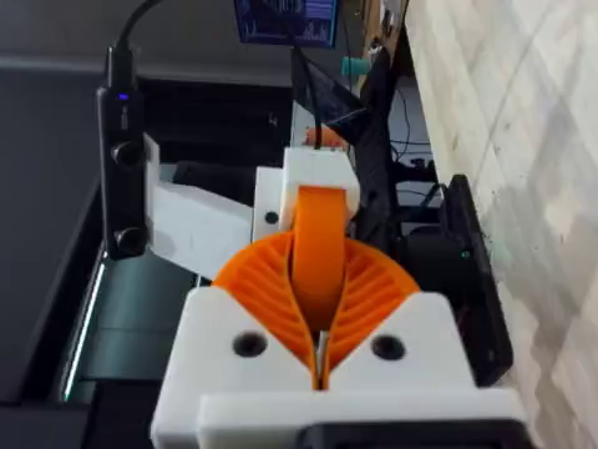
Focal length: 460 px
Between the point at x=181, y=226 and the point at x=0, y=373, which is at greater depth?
point at x=0, y=373

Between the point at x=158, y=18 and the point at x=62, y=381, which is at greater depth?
point at x=158, y=18

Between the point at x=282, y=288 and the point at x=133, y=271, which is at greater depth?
point at x=133, y=271

